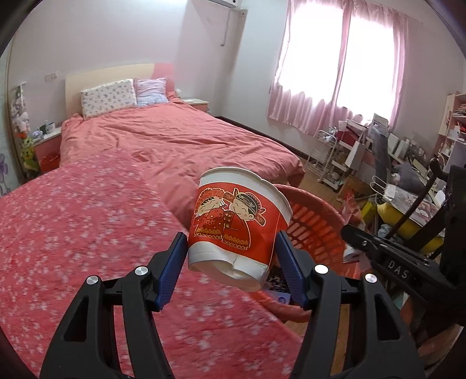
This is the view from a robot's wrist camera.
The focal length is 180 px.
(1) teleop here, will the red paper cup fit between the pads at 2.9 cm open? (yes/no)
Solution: No.
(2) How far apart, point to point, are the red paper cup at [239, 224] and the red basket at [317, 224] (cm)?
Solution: 34.2 cm.
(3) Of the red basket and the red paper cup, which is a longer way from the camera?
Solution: The red basket.
